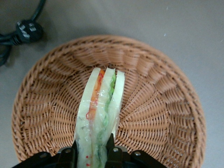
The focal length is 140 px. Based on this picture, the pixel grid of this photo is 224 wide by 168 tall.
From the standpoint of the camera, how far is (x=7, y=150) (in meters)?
0.284

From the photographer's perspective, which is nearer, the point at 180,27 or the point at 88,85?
the point at 88,85

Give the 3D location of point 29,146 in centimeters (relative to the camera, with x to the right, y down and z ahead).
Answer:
(-13.9, 10.1, 22.5)

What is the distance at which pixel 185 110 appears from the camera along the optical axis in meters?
0.195

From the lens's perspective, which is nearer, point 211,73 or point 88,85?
point 88,85

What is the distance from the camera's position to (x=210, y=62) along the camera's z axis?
22.5cm

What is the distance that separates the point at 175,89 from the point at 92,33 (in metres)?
0.165

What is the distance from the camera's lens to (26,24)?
218 millimetres

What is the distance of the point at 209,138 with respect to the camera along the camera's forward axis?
240 millimetres

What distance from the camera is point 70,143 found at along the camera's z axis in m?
0.249

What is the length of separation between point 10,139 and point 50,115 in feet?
0.388

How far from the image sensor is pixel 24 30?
219 mm

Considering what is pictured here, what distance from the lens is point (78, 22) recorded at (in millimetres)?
239

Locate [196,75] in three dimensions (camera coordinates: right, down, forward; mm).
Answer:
(142, -18, 230)

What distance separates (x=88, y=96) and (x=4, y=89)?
0.219m

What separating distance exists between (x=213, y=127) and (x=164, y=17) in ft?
0.684

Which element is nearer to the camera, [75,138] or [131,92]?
[75,138]

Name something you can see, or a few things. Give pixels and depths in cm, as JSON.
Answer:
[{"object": "basket", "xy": [41, 104], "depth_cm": 23.4}, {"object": "sandwich", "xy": [101, 112], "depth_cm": 14.9}]
